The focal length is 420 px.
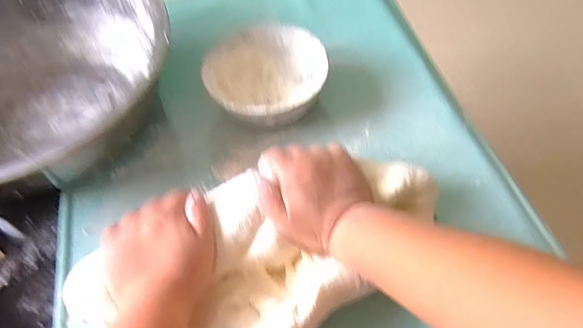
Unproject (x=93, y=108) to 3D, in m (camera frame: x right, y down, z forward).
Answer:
(-0.254, -0.072, 0.543)

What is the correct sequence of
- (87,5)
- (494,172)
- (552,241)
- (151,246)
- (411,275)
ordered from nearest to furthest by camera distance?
(411,275) < (151,246) < (552,241) < (494,172) < (87,5)

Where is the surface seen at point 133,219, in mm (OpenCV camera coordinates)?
(-141, 49, 377)

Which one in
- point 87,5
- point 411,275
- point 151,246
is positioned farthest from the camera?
point 87,5

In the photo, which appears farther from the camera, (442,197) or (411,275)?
(442,197)

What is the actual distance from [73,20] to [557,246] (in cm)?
66.4

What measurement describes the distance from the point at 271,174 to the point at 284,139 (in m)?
0.113

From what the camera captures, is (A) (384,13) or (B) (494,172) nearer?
(B) (494,172)

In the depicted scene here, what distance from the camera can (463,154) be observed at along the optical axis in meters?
0.478

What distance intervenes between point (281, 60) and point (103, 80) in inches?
9.73

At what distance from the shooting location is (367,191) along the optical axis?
393mm

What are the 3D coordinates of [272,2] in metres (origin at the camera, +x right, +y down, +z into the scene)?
(-0.029, -0.246, 0.645)

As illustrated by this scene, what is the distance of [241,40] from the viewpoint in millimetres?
542

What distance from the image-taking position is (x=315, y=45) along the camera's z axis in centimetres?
51.3

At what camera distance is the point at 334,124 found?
51.5 centimetres

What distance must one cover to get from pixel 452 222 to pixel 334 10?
0.372 metres

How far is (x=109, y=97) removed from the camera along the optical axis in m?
0.562

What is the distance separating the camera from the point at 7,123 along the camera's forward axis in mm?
543

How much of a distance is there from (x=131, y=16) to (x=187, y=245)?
358 mm

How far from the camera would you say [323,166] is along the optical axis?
381mm

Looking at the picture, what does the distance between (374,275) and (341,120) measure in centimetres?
24.1

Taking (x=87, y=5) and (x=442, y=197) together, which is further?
(x=87, y=5)

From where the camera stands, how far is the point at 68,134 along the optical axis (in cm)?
53.5
